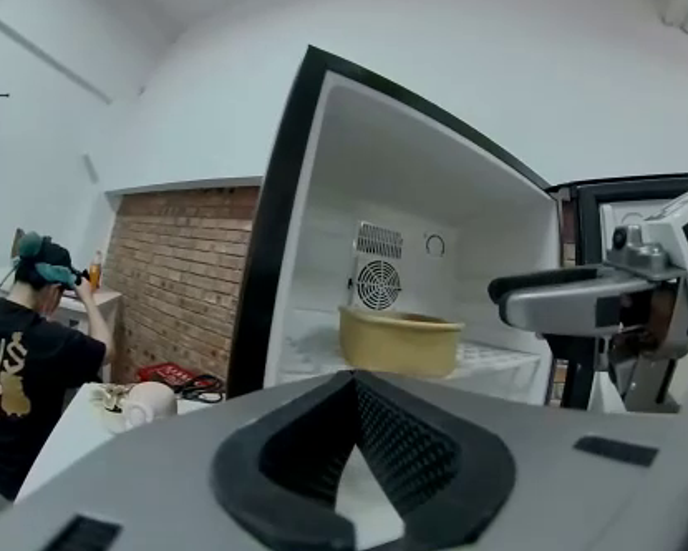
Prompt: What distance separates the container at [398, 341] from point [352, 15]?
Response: around 61.0 inches

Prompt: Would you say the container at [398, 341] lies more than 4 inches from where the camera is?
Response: yes

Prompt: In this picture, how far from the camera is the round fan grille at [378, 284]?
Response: around 16.2 inches

